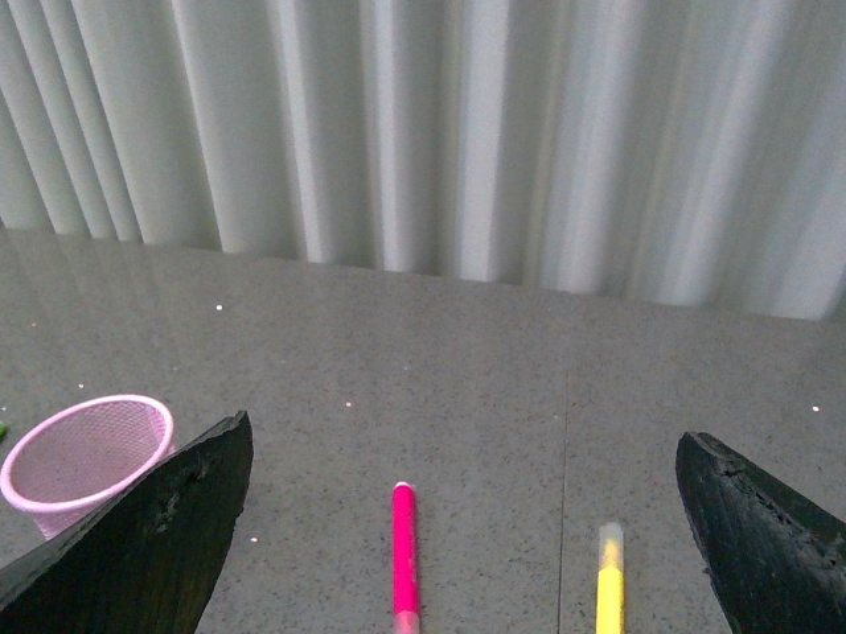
Ignoring sideways offset, the yellow marker is ahead of the fingertips along the approach axis by 12.3 cm.
Ignoring sideways offset, the pink pen is ahead of the fingertips along the approach axis by 11.3 cm.
I need to move sideways to line up with the pink pen, and the move is 1.8 cm left.
